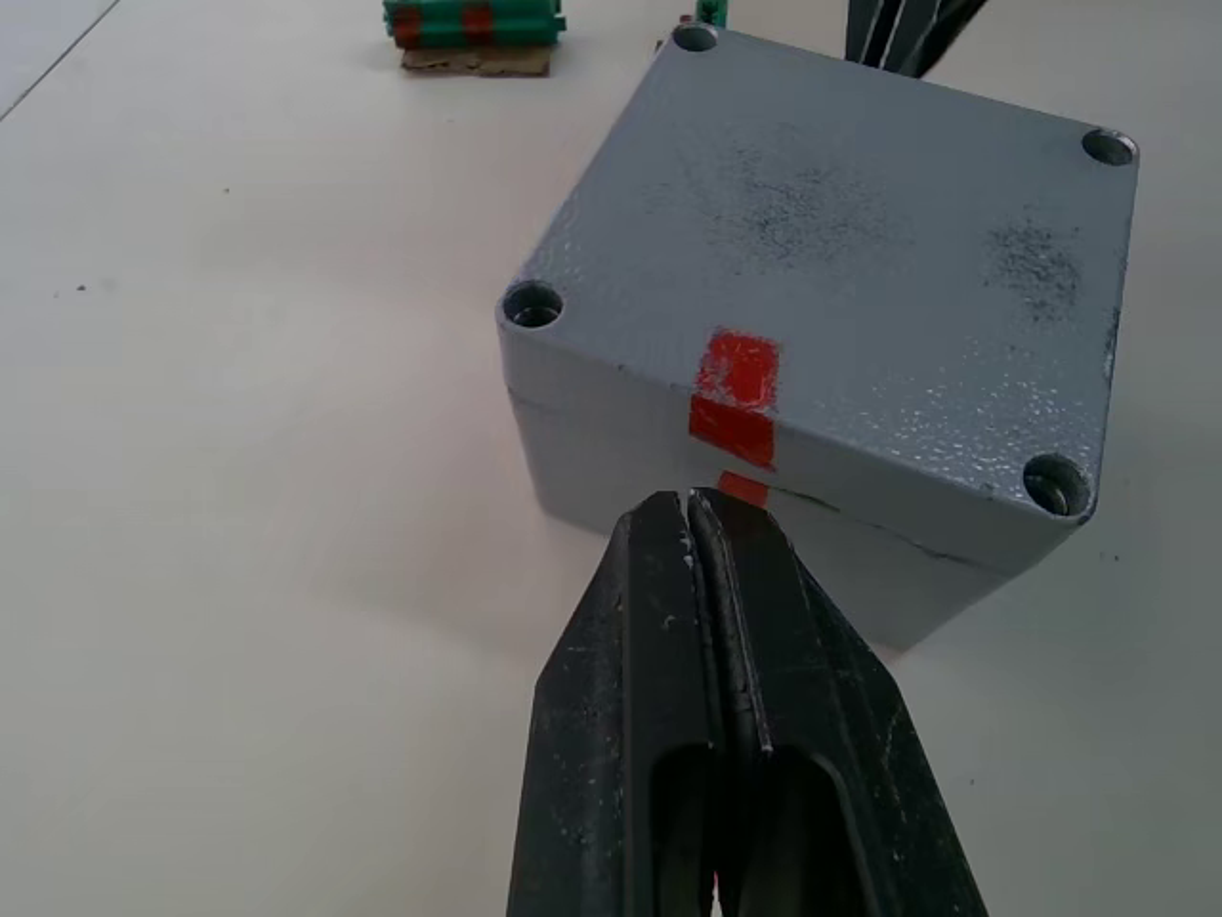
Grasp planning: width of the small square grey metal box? 6.8 centimetres
